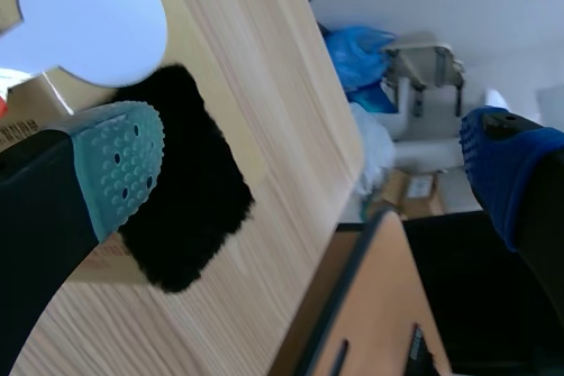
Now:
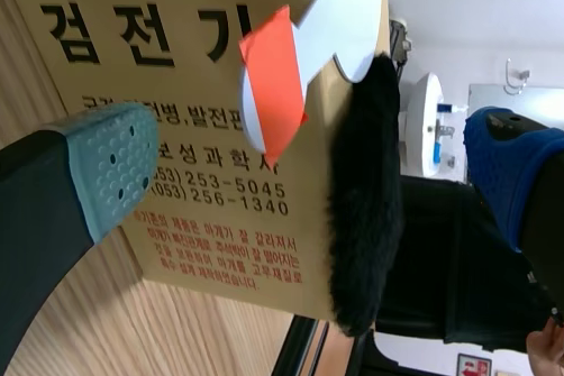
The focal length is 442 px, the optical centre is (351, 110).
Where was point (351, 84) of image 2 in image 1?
[110, 89]
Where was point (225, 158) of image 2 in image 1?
hidden
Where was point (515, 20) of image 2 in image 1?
[563, 15]
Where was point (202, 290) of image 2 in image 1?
[89, 280]
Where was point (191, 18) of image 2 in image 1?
out of view
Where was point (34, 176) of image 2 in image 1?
on the gripper
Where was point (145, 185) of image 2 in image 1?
on the gripper
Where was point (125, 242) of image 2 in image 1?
hidden
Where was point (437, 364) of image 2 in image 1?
out of view
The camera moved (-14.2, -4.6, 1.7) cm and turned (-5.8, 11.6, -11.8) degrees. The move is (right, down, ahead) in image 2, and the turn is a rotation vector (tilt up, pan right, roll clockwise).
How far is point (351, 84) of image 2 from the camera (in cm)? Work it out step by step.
In image 1: (110, 89)
Lens distortion: small
Without the rotation = (110, 89) rotated by (5.8, -11.6, 11.8) degrees = (-11, -30)
Parallax in x = -11 − 351 = -362 px
Pixels from centre = -11 − 351 = -362 px
Depth = (focal length × move right − pixels from centre × move ahead) / parallax = (442 × (-14.2) − (-362) × 1.7) / (-362) = (-6276.4 − (-615.4)) / (-362) = -5661 / (-362) = 15.6 cm
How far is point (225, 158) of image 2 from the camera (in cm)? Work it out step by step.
In image 1: hidden, so can't triangulate
Depth by eye ≈ 15.0 cm
